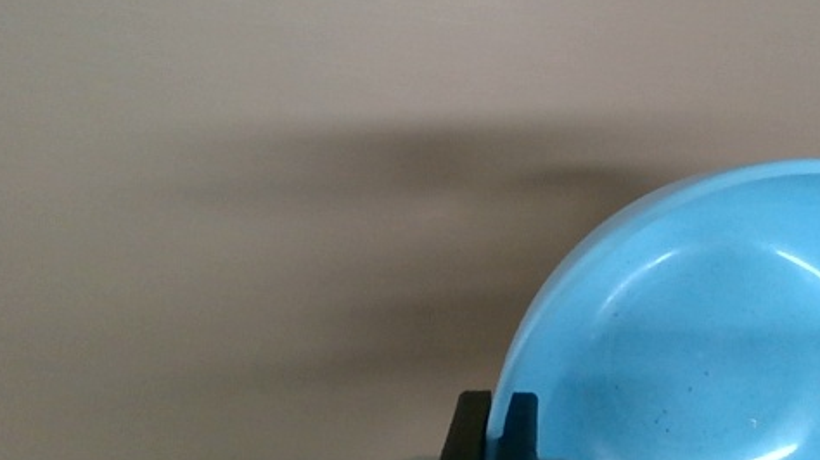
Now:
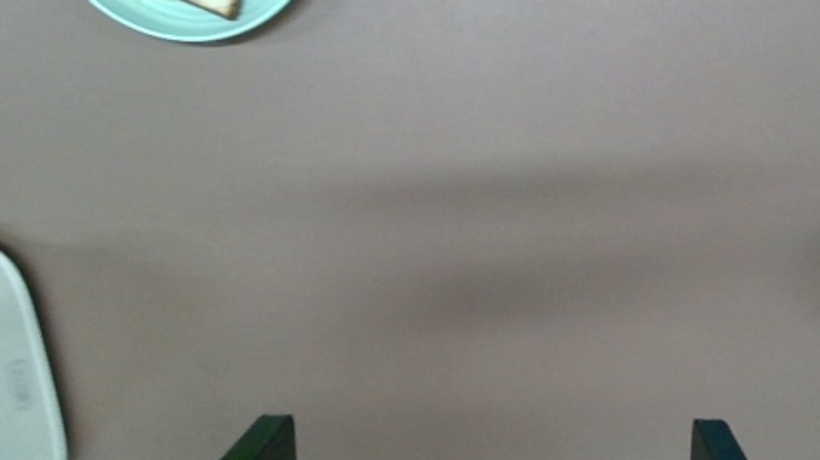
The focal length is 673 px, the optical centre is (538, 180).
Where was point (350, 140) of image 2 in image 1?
out of view
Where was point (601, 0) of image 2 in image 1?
out of view
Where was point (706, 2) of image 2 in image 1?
out of view
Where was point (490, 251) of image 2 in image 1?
[246, 439]
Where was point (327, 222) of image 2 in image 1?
out of view
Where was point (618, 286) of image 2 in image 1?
out of view
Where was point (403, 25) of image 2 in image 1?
[39, 17]
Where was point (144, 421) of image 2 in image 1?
out of view
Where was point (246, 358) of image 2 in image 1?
out of view
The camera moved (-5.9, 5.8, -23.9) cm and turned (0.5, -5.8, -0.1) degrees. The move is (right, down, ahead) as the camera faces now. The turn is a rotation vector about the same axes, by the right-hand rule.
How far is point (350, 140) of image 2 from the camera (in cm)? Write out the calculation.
In image 1: out of view, so can't triangulate
Estimated depth ≈ 51.9 cm
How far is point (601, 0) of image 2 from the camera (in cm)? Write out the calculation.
In image 1: out of view, so can't triangulate
Estimated depth ≈ 50.8 cm
